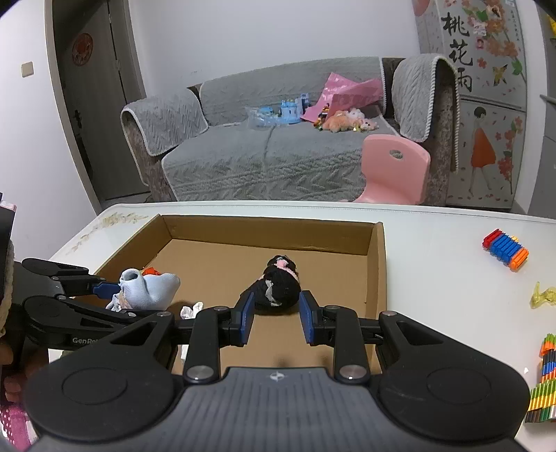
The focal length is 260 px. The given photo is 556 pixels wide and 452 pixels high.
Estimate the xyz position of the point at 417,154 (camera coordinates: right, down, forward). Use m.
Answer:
(0.372, -0.221, 0.589)

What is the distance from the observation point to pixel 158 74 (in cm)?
148.3

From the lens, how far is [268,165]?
1.02 meters

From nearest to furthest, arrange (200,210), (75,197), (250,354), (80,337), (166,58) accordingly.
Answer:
(80,337), (250,354), (200,210), (75,197), (166,58)

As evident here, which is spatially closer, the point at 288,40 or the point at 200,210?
the point at 200,210

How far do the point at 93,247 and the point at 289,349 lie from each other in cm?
44.8

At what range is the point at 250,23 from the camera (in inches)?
46.43

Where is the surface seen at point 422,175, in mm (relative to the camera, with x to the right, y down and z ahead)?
(379, -165, 587)

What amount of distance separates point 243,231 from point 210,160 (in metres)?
0.89

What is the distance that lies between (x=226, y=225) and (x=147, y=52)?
193.4 centimetres

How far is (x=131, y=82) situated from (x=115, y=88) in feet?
0.54

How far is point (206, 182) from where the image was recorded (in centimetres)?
115.6

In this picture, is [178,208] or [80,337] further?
[178,208]

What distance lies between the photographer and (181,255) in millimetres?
354

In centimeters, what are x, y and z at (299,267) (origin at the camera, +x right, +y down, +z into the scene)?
(2.6, 3.4, 29.5)

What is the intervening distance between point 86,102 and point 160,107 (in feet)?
3.84

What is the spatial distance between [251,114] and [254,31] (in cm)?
65.1

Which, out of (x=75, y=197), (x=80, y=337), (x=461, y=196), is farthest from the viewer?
(x=75, y=197)

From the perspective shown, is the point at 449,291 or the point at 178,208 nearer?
the point at 449,291

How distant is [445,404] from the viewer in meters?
0.04

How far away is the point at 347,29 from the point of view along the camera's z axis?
3.548 feet

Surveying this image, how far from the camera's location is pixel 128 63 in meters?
1.35

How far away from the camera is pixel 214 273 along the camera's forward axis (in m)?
0.31
